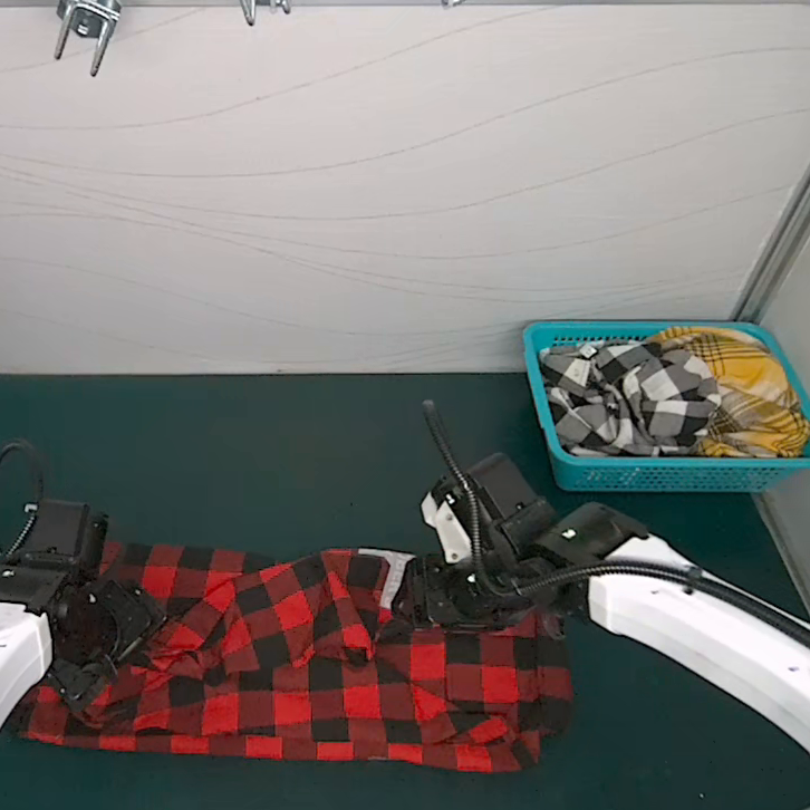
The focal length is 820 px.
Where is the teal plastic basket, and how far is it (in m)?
(669, 407), 1.066 m
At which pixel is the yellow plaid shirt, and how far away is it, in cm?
(758, 412), 105.3 cm
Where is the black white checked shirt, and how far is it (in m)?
(609, 397), 1.116 m
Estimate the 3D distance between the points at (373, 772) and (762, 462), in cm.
63.1
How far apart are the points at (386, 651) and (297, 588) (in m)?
0.13
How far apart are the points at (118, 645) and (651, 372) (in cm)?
77.2
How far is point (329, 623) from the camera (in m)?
0.92
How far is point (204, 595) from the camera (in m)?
0.97
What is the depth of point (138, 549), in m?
1.02
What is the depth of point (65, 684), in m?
0.77
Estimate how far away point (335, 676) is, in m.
0.91
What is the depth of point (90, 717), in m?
0.88
